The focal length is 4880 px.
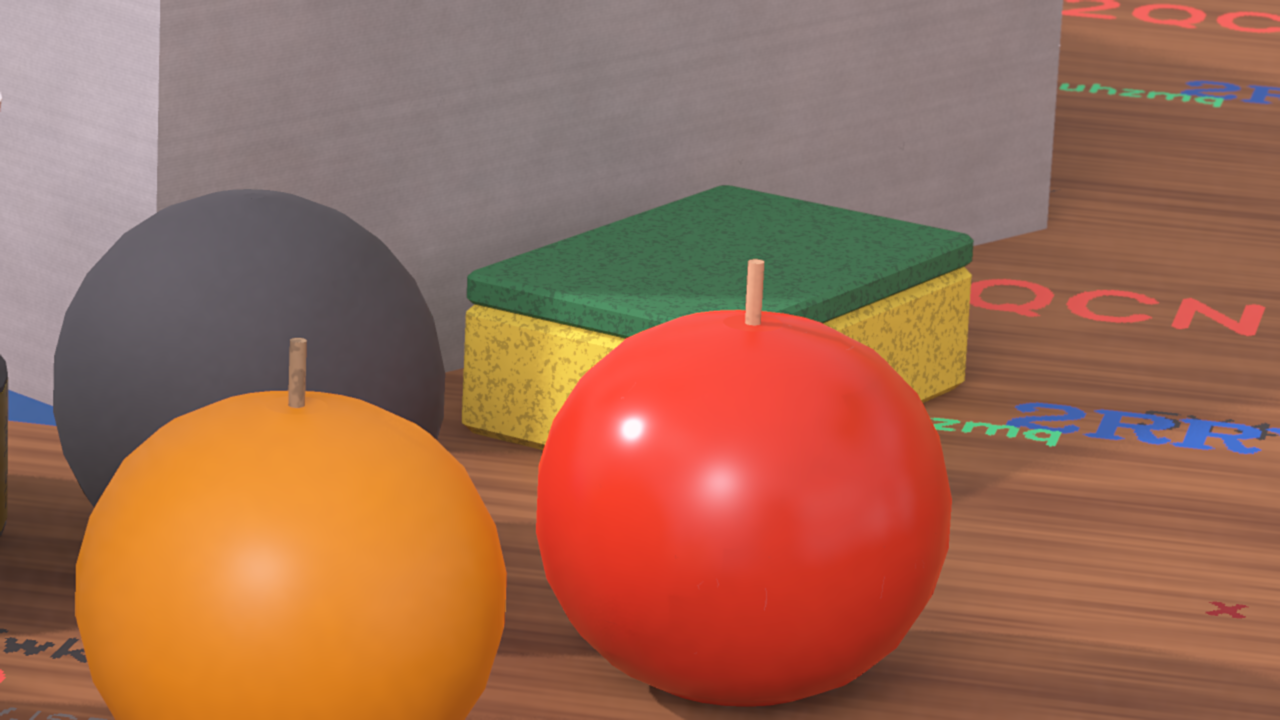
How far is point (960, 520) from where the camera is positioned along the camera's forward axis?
2.904 feet

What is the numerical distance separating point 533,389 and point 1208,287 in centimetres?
19.8

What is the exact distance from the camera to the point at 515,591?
837mm

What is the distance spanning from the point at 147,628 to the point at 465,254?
0.253 metres

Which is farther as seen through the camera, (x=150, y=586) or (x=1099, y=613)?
(x=1099, y=613)

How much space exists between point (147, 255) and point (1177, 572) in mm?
192

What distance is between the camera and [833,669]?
770 millimetres

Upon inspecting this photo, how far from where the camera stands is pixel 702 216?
0.961 meters

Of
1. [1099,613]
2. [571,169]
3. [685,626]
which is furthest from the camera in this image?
[571,169]

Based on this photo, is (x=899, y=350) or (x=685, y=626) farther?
(x=899, y=350)

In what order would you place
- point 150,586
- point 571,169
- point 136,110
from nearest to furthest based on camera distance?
point 150,586
point 136,110
point 571,169

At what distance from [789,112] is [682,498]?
0.272m

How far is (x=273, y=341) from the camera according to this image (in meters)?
0.798

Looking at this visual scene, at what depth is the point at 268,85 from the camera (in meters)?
0.908

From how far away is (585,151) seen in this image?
97.4cm

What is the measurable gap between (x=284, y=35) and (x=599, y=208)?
9.8cm

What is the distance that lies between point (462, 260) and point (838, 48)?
0.111m

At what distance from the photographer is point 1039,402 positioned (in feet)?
3.146

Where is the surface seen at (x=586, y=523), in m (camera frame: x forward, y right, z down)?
(0.765, -0.008, 0.026)

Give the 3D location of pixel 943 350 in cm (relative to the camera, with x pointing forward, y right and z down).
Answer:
(95.3, 5.9, -0.2)

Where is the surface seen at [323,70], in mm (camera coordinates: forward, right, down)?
(917, -60, -54)

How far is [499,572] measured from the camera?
28.89 inches

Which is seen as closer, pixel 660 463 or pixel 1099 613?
pixel 660 463
